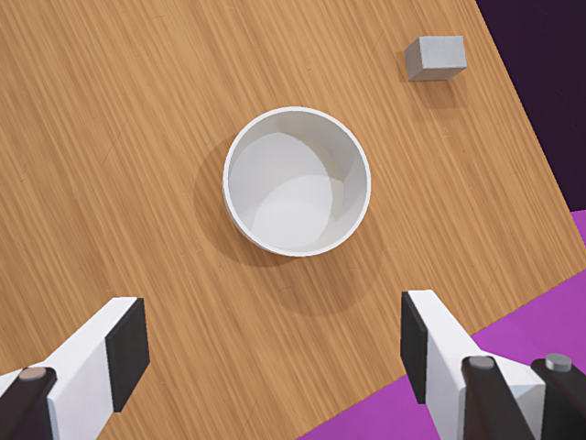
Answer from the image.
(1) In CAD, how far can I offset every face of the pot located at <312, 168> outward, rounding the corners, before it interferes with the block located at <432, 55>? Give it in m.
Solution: 0.11
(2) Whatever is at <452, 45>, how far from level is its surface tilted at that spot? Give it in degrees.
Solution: 0
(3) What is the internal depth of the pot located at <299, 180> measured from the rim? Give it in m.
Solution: 0.05
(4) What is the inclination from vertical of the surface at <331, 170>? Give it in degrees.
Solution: 90
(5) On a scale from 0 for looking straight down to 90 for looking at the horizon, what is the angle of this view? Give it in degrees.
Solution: 13
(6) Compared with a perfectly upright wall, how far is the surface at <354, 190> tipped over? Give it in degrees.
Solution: 6
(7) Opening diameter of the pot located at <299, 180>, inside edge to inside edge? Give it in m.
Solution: 0.12
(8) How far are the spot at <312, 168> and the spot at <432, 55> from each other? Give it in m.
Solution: 0.16
